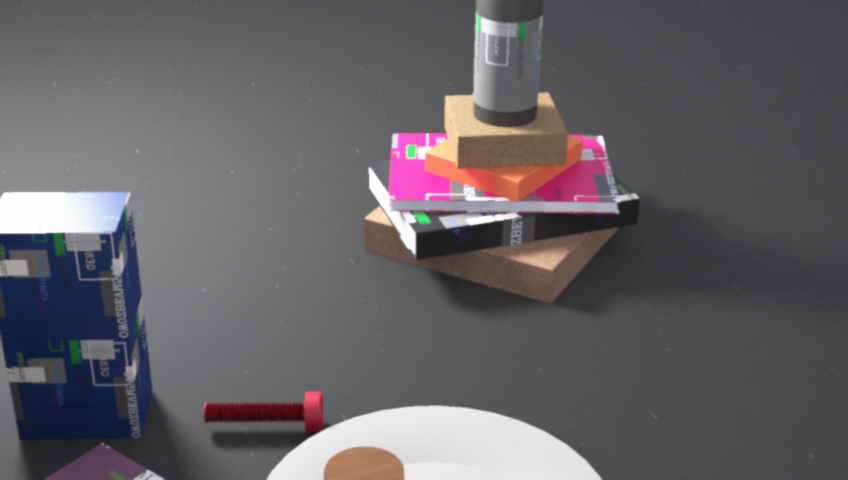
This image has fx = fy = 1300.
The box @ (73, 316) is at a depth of 927 mm.
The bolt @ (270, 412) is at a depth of 980 mm.
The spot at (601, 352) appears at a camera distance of 1089 mm.
